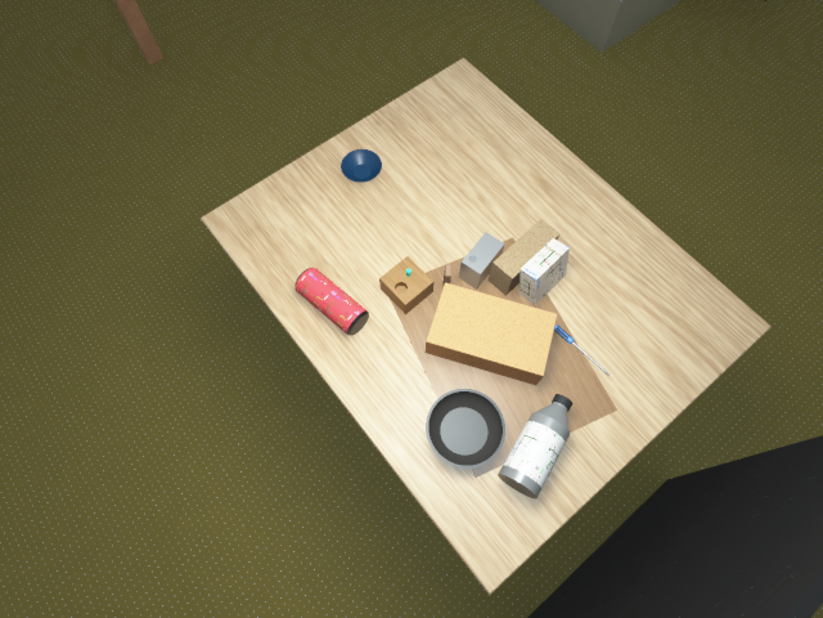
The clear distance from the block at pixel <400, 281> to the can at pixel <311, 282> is 2.0 in.
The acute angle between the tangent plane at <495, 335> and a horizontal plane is 0 deg.
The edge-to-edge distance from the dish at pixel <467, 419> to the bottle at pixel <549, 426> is 0.6 in.
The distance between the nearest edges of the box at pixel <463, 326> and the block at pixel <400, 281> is 0.8 in.
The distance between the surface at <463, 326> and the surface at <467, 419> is 5.9 in.
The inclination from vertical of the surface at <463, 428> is 90 deg.
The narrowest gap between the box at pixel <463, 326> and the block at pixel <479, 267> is 1.2 in.
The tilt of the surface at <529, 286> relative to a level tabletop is 90 deg.
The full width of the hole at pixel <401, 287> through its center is 0.9 in.
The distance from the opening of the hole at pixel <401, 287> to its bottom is 0.5 in.
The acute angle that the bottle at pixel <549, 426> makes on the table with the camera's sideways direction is 58 deg.
